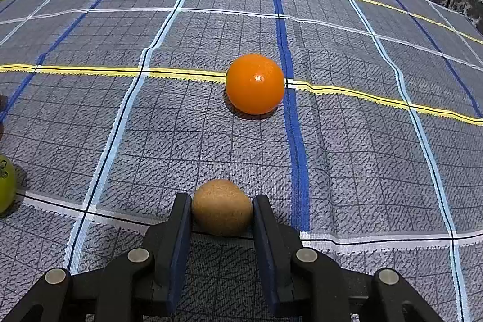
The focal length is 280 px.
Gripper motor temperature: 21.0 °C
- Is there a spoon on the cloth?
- No, there is no spoon in view.
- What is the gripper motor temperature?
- The gripper motor temperature is 21.0 °C.
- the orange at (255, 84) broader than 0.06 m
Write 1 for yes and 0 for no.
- 0
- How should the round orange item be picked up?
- Open the fingers wide, center them on either side of it, and close gently so it doesn't roll away or get squashed.
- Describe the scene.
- A black two-fingered gripper has a small round brown item between its fingertips, above a grey checked cloth with blue, yellow and white stripes. A round orange item sits on the cloth further away. Part of a green rounded item shows at the left edge, with a bit of something dark reddish just above it.
